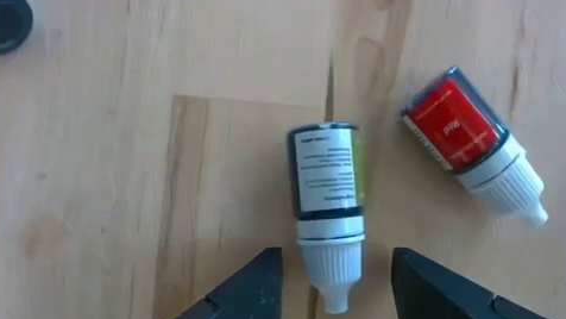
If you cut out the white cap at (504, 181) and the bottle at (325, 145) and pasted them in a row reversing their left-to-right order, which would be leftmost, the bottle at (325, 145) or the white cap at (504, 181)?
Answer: The white cap
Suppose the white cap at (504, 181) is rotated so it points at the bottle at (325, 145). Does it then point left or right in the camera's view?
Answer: Left
